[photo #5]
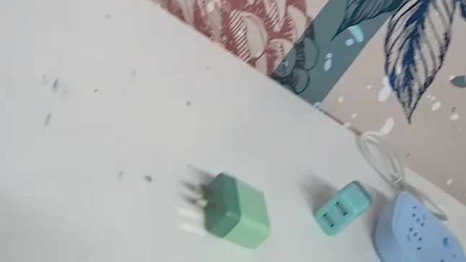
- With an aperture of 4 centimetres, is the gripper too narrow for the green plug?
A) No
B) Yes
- B
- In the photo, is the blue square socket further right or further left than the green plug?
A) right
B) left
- A
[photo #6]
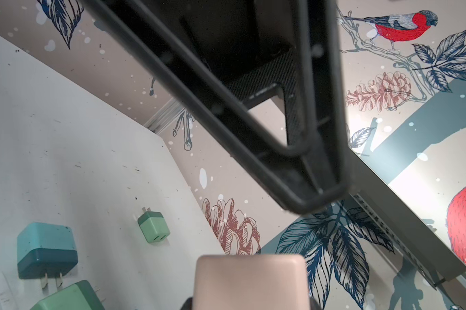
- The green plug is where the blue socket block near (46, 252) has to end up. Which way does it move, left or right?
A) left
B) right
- B
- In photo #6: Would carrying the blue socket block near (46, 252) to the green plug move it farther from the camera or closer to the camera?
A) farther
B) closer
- A
